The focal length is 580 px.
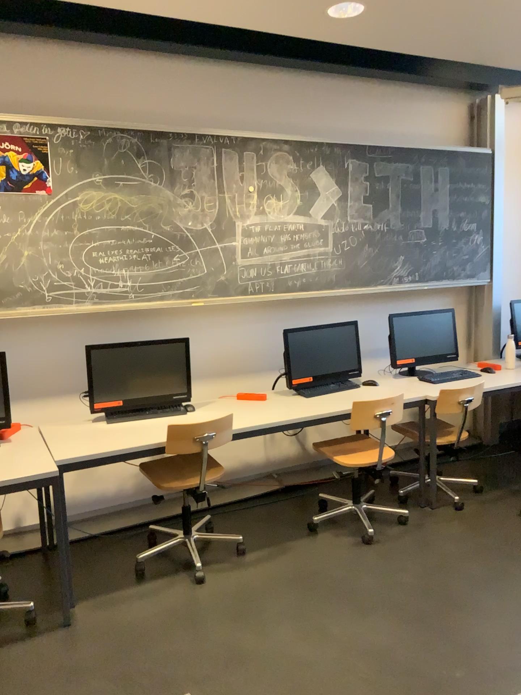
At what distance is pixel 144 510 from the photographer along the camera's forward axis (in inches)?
141

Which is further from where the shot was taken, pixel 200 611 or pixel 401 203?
pixel 401 203

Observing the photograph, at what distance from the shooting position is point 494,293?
471cm

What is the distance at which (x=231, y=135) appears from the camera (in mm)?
3635

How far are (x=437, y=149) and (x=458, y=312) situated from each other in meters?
1.27

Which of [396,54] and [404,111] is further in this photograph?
[404,111]

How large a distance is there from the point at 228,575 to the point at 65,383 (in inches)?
59.9

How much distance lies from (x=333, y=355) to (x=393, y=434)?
906mm

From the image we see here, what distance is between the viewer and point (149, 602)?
2.72m

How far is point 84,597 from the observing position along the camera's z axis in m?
2.77

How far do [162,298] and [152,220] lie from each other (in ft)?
1.52

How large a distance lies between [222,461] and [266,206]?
1.81 meters

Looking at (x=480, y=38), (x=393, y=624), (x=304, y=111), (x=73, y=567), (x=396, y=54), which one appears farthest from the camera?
(x=304, y=111)

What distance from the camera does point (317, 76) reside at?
13.4 feet

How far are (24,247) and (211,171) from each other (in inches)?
46.7

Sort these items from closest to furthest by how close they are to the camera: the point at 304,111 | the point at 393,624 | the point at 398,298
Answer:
the point at 393,624 → the point at 304,111 → the point at 398,298

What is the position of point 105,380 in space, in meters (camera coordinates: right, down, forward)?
(-0.86, 0.23, 3.23)

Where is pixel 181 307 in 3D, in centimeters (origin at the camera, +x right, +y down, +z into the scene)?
(-50, -21, 372)

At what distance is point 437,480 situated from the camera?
12.7 feet

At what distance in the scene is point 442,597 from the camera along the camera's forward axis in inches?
105

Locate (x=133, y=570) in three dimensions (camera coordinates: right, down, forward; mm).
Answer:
(-656, 1195, 3000)

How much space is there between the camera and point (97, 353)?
3219 mm

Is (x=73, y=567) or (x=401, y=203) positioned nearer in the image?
(x=73, y=567)
